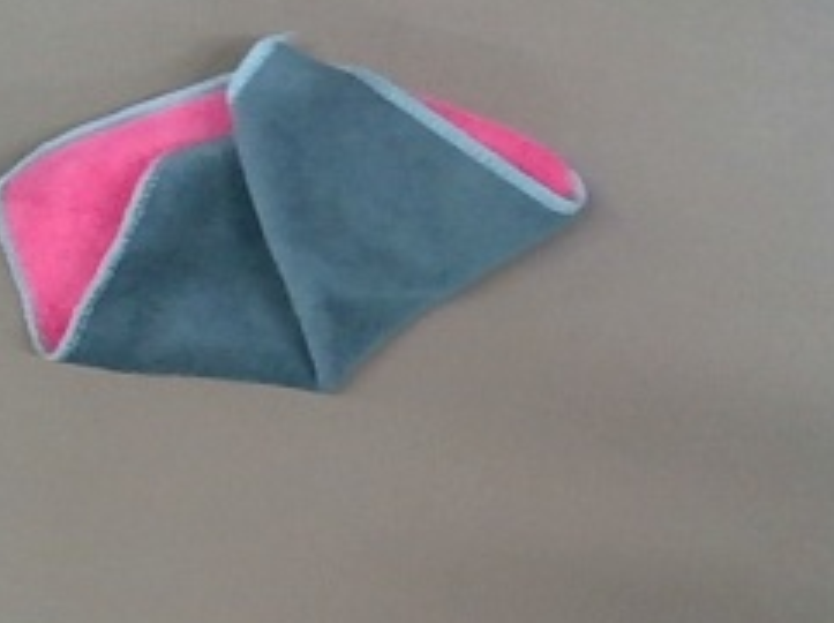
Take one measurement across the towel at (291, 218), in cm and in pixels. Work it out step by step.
Physical size ≈ 21.4 cm
Opposite edges: (32, 341), (496, 122)
Size in pixels = √((496 − 32)² + (341 − 122)²) = 513 px
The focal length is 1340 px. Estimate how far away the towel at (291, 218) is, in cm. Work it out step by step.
Distance from the camera = focal length × physical size ÷ size in pixels = 1340 × 21.4 ÷ 513 = 55.9 cm
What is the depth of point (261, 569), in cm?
59.3
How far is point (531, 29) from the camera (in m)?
0.547
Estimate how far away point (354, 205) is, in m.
0.533
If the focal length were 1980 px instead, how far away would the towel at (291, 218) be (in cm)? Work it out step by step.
Distance from the camera = focal length × physical size ÷ size in pixels = 1980 × 21.4 ÷ 513 = 82.6 cm
